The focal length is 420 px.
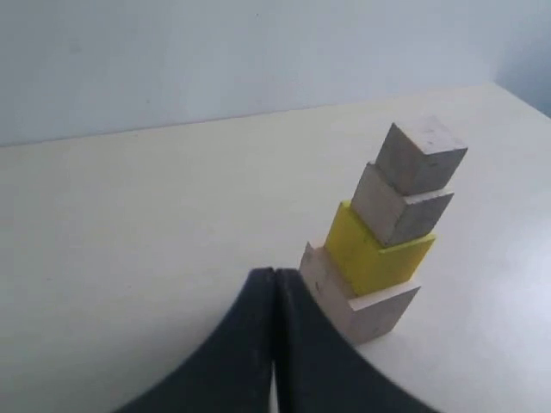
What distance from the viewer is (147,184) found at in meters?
0.541

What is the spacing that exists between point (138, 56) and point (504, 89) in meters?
0.807

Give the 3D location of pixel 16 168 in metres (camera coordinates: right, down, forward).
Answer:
(-0.316, -0.023, 0.525)

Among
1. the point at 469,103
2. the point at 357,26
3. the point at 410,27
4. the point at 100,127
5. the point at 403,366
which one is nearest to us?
the point at 403,366

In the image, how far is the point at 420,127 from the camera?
1.002ft

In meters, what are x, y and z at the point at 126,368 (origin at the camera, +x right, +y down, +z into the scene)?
(-0.127, 0.156, 0.369)

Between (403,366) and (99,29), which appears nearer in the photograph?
(403,366)

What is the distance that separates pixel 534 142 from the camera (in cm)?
79.9

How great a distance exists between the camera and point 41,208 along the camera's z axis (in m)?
0.484

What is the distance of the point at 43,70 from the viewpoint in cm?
51.0

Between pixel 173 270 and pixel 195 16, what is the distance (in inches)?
12.66

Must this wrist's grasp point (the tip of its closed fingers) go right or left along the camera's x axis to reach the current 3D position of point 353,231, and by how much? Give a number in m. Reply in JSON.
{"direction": "right", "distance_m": 0.065}

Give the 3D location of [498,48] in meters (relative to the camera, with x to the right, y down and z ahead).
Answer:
(0.468, -0.289, 0.892)

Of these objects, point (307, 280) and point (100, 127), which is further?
point (100, 127)

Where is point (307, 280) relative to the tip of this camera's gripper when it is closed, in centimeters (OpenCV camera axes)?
(3.2, 6.1, 30.0)

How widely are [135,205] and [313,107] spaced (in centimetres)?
38.3

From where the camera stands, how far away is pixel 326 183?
1.976ft

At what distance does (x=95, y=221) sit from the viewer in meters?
0.483

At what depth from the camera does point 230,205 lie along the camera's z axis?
0.538 metres

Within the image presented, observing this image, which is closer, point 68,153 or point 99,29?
point 99,29

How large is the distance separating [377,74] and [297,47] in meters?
0.196

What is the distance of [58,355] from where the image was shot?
0.367m

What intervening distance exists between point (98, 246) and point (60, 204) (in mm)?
81

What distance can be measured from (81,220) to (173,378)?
1.510 ft

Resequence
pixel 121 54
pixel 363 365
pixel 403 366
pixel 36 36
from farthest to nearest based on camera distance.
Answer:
pixel 121 54
pixel 36 36
pixel 403 366
pixel 363 365

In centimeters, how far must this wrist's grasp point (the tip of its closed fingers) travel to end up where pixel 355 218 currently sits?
24.2

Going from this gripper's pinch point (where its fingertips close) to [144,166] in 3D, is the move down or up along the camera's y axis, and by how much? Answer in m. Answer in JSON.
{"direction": "up", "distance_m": 0.060}
